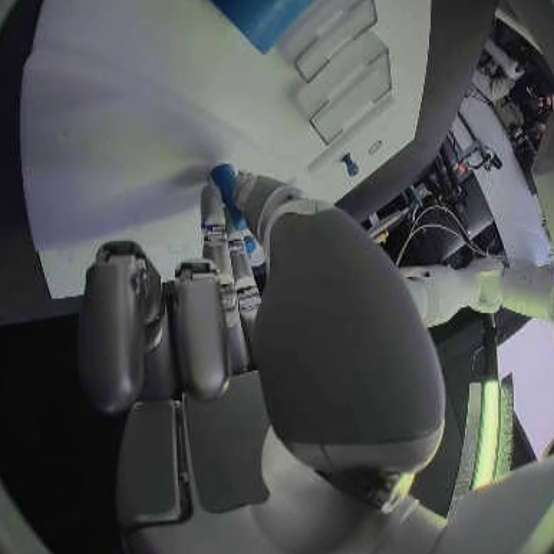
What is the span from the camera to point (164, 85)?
0.216 feet

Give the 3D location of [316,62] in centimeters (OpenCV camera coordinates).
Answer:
(2.2, -9.6, 8.0)

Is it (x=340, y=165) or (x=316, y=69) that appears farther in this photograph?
(x=340, y=165)

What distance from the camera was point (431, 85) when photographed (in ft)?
0.459

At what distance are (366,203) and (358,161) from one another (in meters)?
0.269

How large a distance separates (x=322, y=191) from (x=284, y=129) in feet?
0.454

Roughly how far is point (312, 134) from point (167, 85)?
0.405 feet

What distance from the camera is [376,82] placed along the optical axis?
98 millimetres

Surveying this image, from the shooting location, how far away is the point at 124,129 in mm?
71

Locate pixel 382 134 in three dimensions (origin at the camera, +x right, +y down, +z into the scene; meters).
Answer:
(0.132, -0.140, 0.191)

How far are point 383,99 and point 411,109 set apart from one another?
0.080m

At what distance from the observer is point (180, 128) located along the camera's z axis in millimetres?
91

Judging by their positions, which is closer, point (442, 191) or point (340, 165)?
point (340, 165)

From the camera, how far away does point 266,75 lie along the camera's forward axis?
0.087 m

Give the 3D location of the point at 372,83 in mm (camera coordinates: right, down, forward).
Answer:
(68, -108, 99)

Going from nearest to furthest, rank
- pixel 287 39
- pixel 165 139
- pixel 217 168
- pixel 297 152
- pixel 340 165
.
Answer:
pixel 287 39 < pixel 165 139 < pixel 217 168 < pixel 297 152 < pixel 340 165

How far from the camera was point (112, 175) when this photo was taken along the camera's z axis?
0.288 feet

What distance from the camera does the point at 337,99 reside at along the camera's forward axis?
0.104m

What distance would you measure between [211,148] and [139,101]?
57mm

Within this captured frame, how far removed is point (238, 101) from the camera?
0.095 m

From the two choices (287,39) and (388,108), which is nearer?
(287,39)

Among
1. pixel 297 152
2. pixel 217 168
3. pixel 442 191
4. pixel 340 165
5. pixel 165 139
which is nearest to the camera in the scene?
pixel 165 139

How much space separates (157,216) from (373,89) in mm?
190
